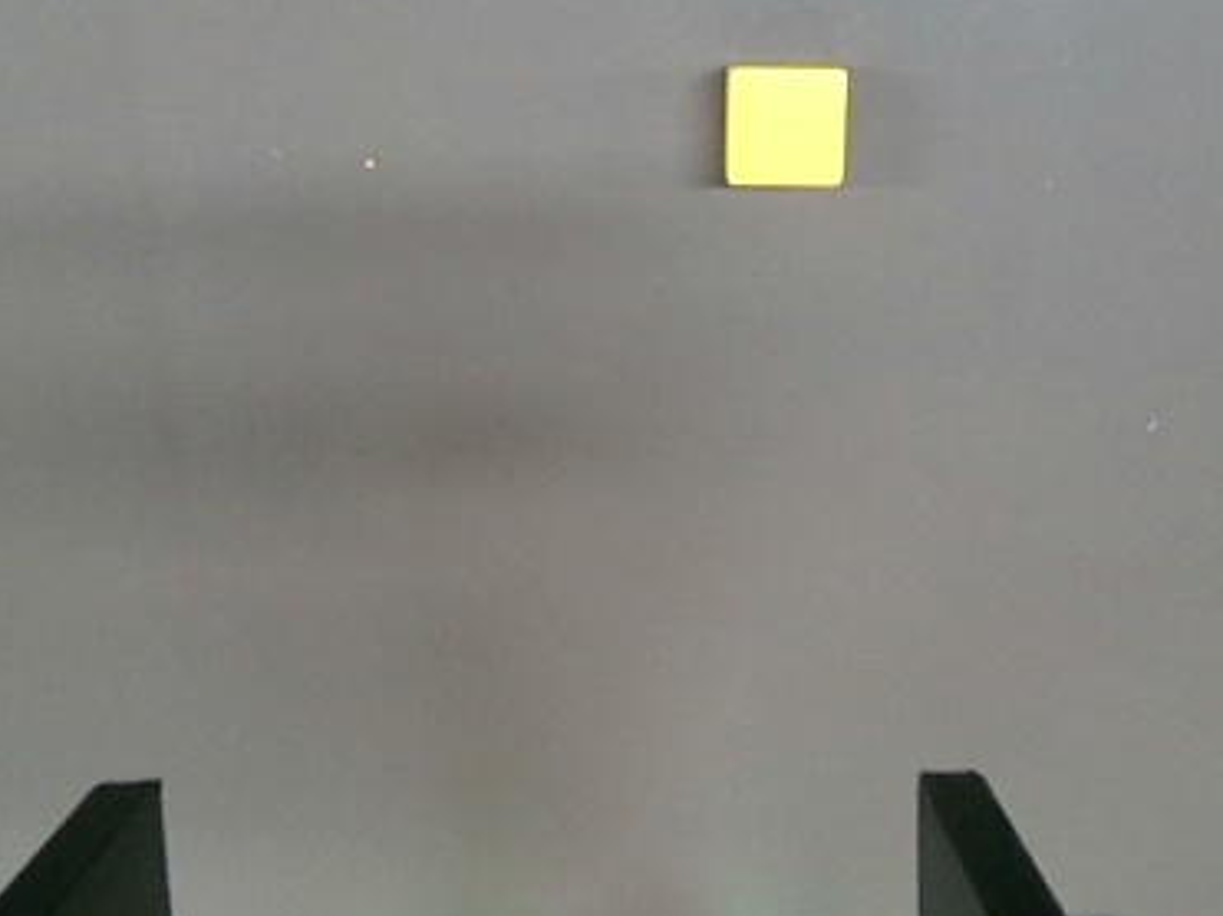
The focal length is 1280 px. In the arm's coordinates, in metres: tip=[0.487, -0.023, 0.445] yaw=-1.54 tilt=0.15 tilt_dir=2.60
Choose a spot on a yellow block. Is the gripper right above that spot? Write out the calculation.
Yellow block: at (786, 113)
Where the gripper would land: (670, 235)
Offset right in the image: about 0.051 m
Offset up in the image: about 0.058 m
Image right, in the arm's axes = (cos(yaw), sin(yaw)) = (cos(-1.54), sin(-1.54)) = (0.031, -1.000)
Image up, in the arm's axes = (-sin(yaw), cos(yaw)) = (1.000, 0.031)
Move = offset right * image right + offset up * image up = 0.051 * (0.031, -1.000) + 0.058 * (1.000, 0.031) = (0.060, -0.049) m
New position = tip + move = (0.487, -0.023) + (0.060, -0.049) = (0.547, -0.072) m
Length of the move = sqrt(0.060^2 + (-0.049)^2) = 0.077 m
Lined up (within 0.02 m)? 0.077 >= 0.02, so no
